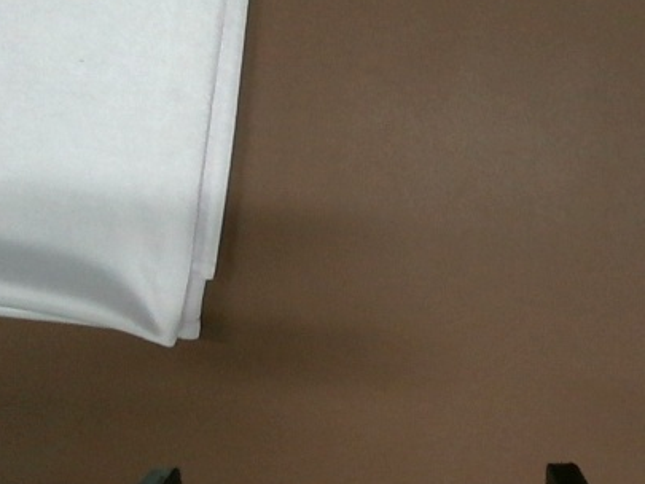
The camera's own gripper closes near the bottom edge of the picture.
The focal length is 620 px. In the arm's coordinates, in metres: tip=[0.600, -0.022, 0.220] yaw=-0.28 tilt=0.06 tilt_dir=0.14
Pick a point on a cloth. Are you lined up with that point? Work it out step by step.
Cloth: at (53, 72)
Going straight down, the gripper lands at: (367, 312)
Error right in the picture: about -0.180 m
Error up in the picture: about 0.146 m
Picture right, in the arm's axes = (cos(yaw), sin(yaw)) = (cos(-0.28), sin(-0.28)) = (0.961, -0.276)
Picture up, in the arm's axes = (-sin(yaw), cos(yaw)) = (0.276, 0.961)
Move = error right * picture right + error up * picture up = -0.180 * (0.961, -0.276) + 0.146 * (0.276, 0.961) = (-0.133, 0.190) m
New position = tip + move = (0.600, -0.022) + (-0.133, 0.190) = (0.467, 0.168) m
Length of the move = sqrt((-0.133)^2 + 0.190^2) = 0.232 m
Lined up (within 0.02 m)? 0.232 >= 0.02, so no
